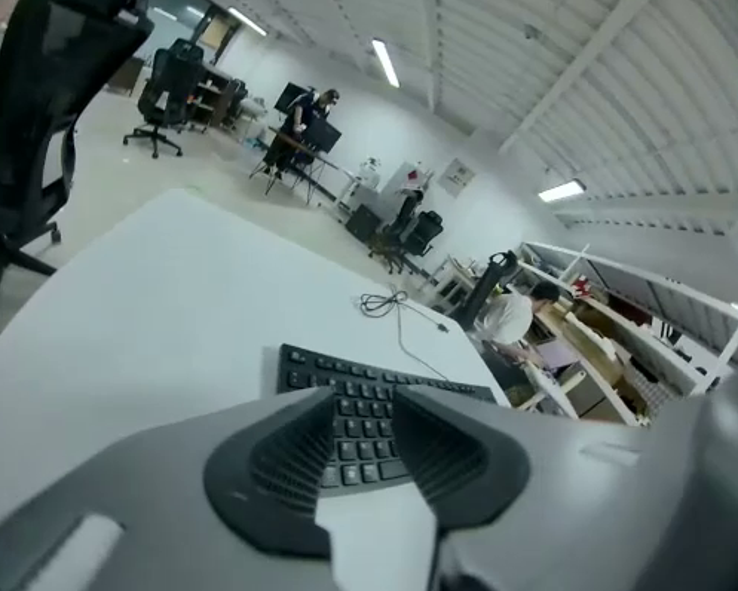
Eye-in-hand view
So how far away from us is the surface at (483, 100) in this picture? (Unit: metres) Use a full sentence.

The distance from the camera to the surface at (483, 100) is 2.35 m.

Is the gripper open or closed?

It looks open.

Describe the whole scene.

A gripper is held over a white table with a black keyboard and a thin dark cable on it. Behind the table is a bright white room with black office chairs, desks, monitors and shelves, and a few people are around the room. The ceiling is white with long lights, and the view is tilted.

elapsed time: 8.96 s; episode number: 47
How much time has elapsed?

8.96 s

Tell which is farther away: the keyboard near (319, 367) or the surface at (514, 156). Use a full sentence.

Out of the keyboard near (319, 367) and the surface at (514, 156), the one further from the camera is the surface at (514, 156).

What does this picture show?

It shows a gripper's view of a black keyboard and a cable on a white table in a bright workspace with people in the background.

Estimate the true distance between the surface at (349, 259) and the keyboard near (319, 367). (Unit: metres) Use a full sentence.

The distance of the surface at (349, 259) from the keyboard near (319, 367) is about 2.40 m.

